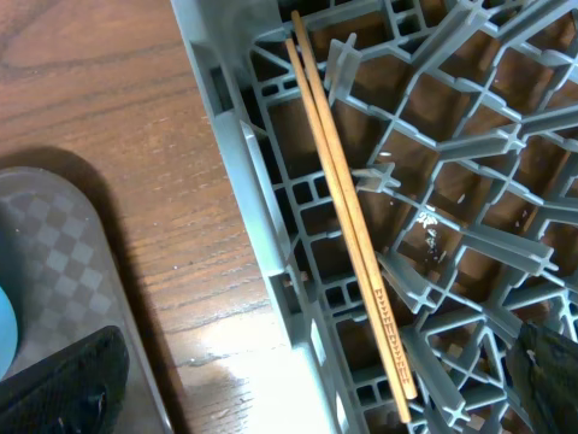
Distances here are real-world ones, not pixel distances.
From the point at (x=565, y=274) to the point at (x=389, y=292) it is 0.12 metres.
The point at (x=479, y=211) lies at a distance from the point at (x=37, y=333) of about 0.30 metres.
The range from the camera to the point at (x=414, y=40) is 0.22 metres.
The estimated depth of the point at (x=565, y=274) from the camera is 0.24 metres.
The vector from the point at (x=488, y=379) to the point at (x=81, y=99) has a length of 0.31 metres.
